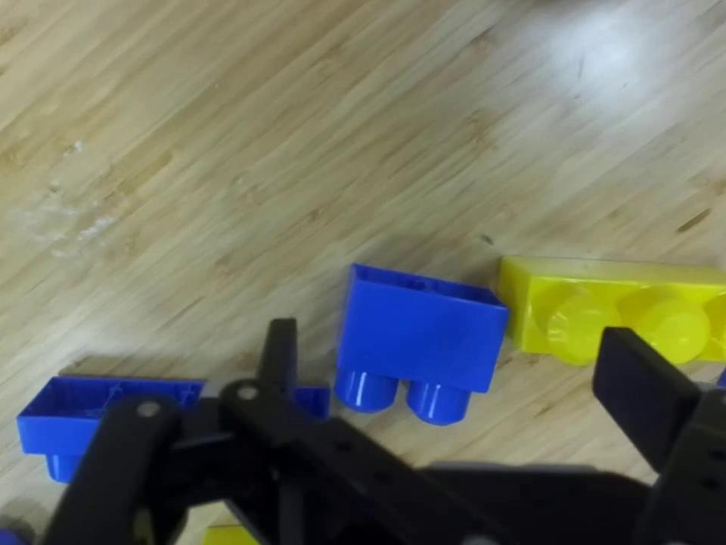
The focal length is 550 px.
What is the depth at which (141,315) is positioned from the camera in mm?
244

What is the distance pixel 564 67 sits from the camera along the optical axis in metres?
0.232

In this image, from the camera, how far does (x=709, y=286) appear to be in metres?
0.215

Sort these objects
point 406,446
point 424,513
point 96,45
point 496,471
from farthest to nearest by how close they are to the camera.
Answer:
point 406,446 → point 96,45 → point 496,471 → point 424,513

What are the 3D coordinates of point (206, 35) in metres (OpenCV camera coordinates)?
(-0.062, -0.094, 0.219)

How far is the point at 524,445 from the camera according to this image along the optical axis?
0.274 m

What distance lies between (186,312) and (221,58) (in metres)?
0.109

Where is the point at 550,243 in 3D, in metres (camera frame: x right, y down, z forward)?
(0.084, -0.013, 0.250)

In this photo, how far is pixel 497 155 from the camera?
0.239 metres

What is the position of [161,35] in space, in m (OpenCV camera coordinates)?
(-0.080, -0.094, 0.218)

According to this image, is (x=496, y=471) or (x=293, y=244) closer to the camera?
(x=496, y=471)

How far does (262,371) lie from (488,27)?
17.4cm

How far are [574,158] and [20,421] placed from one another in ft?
0.828

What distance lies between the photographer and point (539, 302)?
8.37 inches

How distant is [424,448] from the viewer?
0.271 metres

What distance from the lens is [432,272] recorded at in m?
0.249

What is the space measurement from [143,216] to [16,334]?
0.261ft

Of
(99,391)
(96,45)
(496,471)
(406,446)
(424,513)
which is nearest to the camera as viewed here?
(424,513)

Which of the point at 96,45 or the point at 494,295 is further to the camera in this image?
the point at 494,295

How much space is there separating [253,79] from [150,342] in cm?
12.3

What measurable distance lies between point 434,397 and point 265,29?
164 millimetres

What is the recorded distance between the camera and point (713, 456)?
0.093 meters

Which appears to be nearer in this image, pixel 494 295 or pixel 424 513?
pixel 424 513
